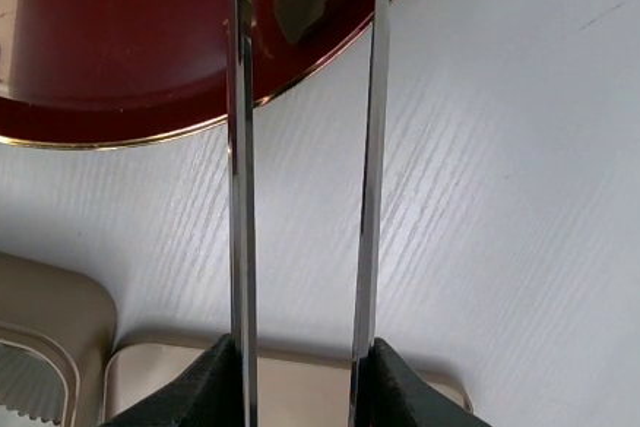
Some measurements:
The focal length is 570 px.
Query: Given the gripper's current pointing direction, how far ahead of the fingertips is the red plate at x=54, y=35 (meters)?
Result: ~0.125m
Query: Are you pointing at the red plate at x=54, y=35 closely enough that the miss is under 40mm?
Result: No
